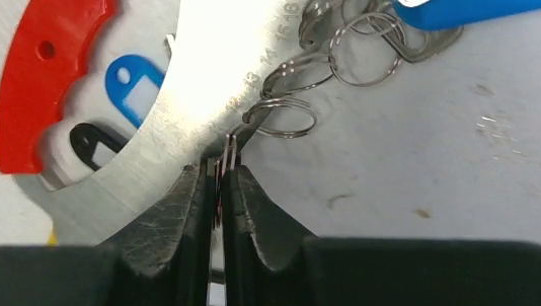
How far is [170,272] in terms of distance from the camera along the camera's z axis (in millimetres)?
63

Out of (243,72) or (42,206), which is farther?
(42,206)

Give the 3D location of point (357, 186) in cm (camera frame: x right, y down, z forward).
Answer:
(2.9, 1.1, 15.6)

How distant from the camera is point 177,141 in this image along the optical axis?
157mm

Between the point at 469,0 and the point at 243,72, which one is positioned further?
the point at 243,72

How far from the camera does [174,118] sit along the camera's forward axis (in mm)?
153

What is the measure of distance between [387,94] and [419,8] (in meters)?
0.03

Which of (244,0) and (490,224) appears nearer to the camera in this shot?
(244,0)

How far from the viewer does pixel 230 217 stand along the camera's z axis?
0.11 meters

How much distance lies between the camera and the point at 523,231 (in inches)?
6.05

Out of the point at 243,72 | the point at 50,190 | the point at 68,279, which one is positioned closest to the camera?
the point at 68,279

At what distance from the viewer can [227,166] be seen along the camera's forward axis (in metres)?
0.15

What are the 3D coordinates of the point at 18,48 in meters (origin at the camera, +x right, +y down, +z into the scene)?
(-0.091, -0.038, 0.147)

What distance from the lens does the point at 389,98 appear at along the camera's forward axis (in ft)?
0.46

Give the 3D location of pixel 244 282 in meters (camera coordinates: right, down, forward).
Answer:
(-0.005, 0.022, 0.078)

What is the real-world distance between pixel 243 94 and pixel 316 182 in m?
0.04

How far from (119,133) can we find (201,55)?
0.158 ft

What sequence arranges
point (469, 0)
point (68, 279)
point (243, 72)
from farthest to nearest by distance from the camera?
point (243, 72) → point (469, 0) → point (68, 279)

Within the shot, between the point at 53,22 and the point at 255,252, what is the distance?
0.377 feet

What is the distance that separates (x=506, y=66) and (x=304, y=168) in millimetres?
68

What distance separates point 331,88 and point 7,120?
0.12m

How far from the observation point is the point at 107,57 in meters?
0.15

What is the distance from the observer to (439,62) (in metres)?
0.13
